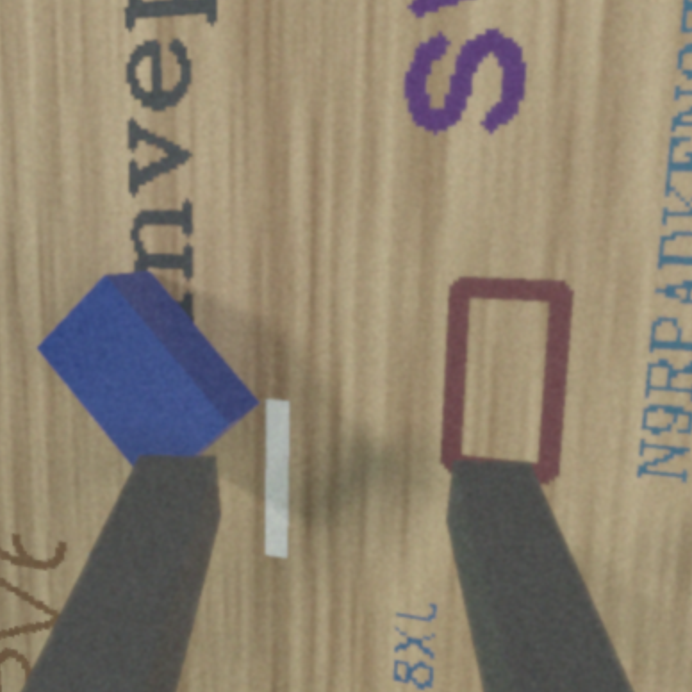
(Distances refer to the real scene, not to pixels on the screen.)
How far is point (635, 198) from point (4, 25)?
0.12 m

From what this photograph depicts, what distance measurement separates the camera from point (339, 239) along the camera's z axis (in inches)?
4.18

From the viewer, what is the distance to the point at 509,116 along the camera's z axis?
0.10 m

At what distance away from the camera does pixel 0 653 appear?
14.1cm

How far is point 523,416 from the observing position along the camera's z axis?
104 millimetres

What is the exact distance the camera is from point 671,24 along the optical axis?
0.09 m

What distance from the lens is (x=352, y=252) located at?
0.348 feet

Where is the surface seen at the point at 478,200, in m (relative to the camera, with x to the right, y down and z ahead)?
(0.023, -0.025, 0.099)

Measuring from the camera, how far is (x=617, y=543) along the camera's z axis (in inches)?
4.09

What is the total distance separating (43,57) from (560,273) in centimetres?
10.6

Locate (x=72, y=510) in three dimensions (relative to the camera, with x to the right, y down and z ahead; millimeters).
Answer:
(-60, 36, 130)

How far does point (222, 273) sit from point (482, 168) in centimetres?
5.1

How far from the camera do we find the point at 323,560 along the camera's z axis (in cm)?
11.8
